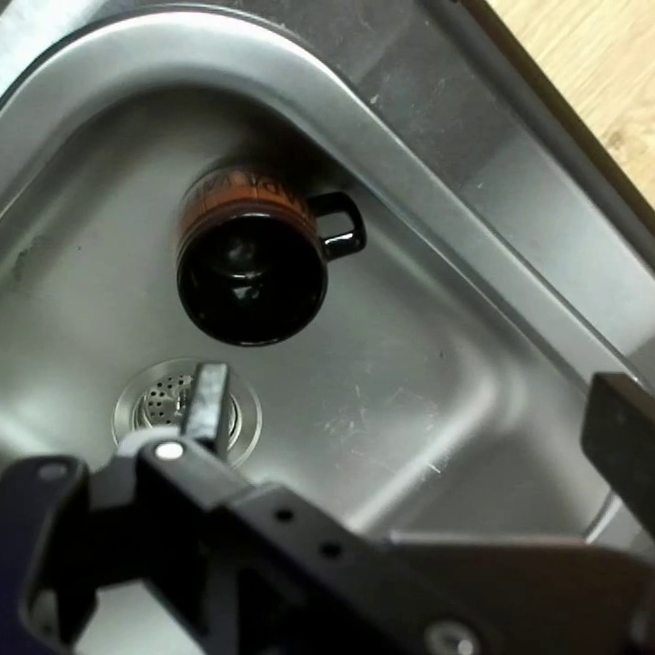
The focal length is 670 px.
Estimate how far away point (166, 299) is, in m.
0.509
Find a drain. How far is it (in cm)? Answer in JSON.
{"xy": [156, 394], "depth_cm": 54.2}
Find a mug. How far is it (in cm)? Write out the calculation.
Position in the image: (253, 256)
Opposite edges: (238, 345), (285, 184)
Apparent span = sqrt((285 - 238)^2 + (345 - 184)^2) = 168 px
Real span ≈ 10.6 cm
Distance from the camera = focal length * real span / apparent span = 670 * 10.6 / 168 = 42.3 cm
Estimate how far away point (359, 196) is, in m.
0.492
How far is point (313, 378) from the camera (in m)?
0.556
